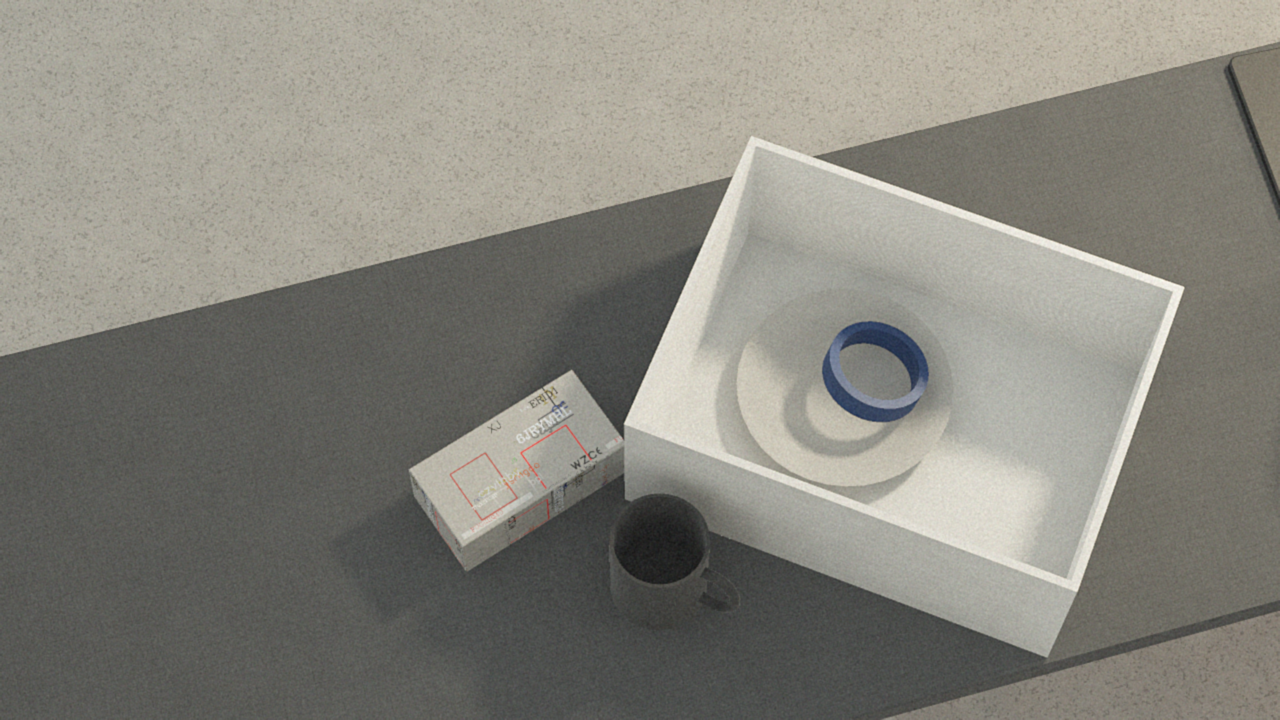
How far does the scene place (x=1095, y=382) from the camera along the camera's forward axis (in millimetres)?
2408

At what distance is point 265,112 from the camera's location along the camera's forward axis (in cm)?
330.6

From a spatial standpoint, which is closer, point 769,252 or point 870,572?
point 870,572

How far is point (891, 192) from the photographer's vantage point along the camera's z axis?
90.58 inches

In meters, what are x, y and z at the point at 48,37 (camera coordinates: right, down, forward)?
(-0.757, -0.413, 3.351)

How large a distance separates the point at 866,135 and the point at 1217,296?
91.1 cm

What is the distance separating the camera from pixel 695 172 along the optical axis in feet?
10.733

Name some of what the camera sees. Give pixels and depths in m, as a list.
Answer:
- plate (806, 407): 2.392 m

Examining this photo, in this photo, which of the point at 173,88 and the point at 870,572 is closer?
the point at 870,572

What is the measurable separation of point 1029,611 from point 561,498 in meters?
0.423

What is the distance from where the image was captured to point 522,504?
90.17 inches

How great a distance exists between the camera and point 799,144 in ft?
10.789

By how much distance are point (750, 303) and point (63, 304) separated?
1101 mm

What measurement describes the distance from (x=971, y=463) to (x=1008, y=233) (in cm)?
22.4

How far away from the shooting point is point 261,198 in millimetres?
3254

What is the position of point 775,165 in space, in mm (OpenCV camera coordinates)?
(121, -174, 2338)

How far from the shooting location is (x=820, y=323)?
2.421 m

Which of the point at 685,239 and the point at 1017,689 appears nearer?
the point at 685,239
